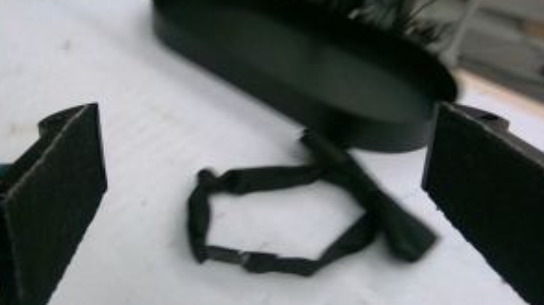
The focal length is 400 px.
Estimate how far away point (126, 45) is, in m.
0.371
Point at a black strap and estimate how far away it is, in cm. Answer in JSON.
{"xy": [411, 237], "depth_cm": 21.7}
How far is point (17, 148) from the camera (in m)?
0.256
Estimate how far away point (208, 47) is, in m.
0.325
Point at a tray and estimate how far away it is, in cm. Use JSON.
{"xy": [356, 84], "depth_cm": 35.7}
